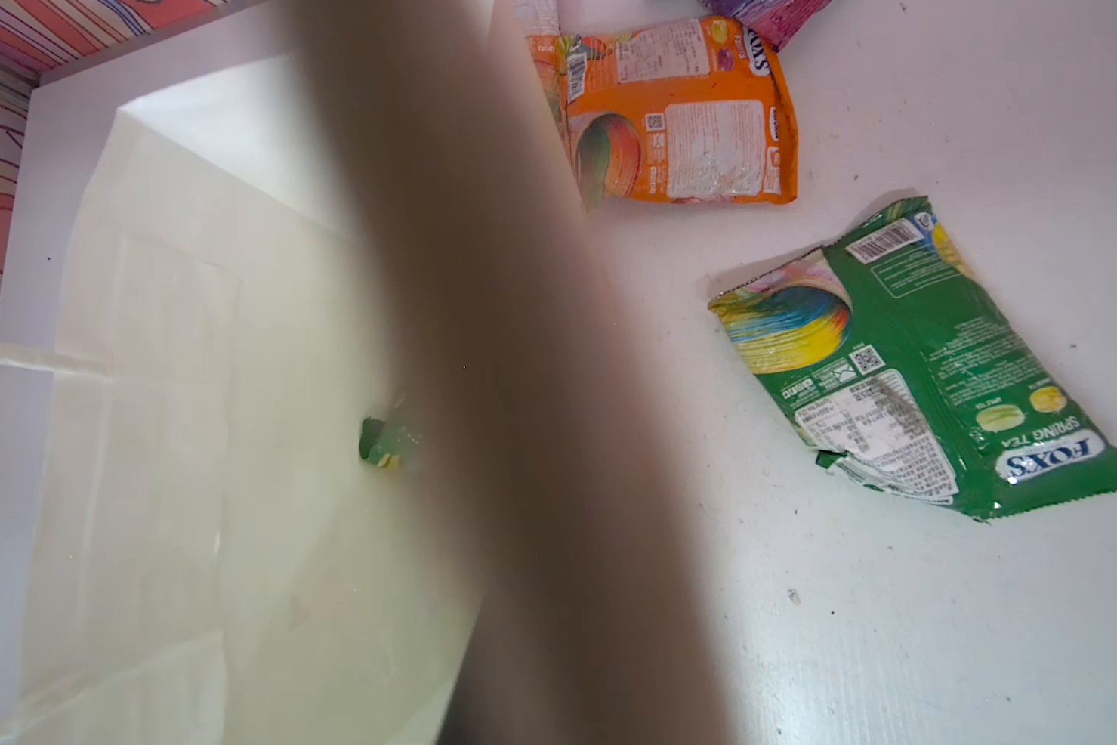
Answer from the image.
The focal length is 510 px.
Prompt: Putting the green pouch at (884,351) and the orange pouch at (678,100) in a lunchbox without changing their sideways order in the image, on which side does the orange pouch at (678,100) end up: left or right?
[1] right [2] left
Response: [2]

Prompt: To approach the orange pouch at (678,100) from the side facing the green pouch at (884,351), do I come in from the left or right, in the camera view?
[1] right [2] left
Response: [1]

